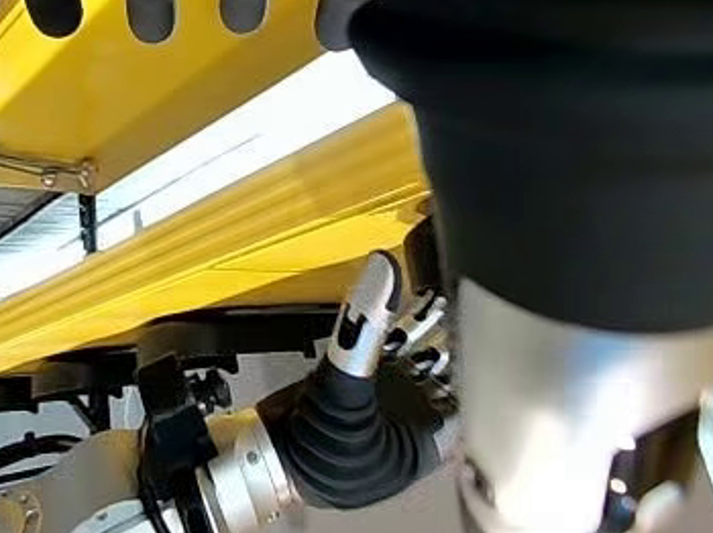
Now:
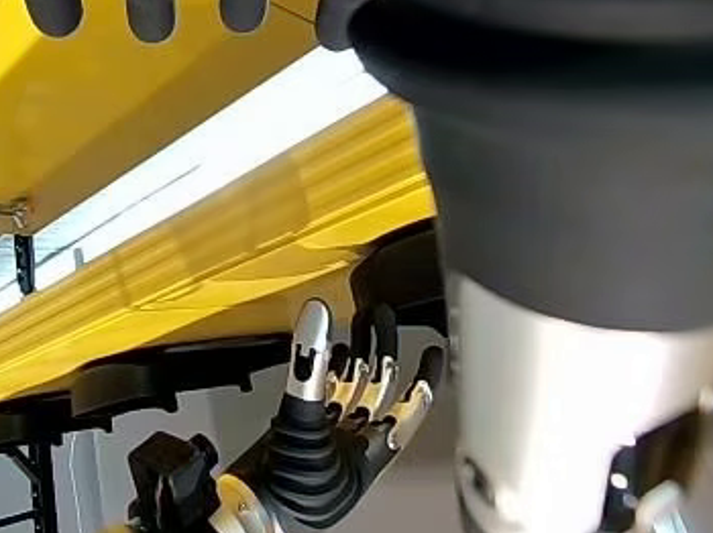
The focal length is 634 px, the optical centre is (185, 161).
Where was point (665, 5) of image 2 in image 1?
on the gripper
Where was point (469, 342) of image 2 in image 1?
on the gripper
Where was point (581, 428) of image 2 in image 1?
moved
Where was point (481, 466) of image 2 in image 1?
on the gripper
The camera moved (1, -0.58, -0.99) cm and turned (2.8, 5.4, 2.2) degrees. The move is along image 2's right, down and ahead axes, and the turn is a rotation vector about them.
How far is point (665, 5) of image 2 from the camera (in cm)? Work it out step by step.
Same point in image 1: it moves with the camera, so can't triangulate
Estimated depth ≈ 5.1 cm
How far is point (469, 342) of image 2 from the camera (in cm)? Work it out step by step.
Same point in image 1: it moves with the camera, so can't triangulate
Estimated depth ≈ 9.3 cm
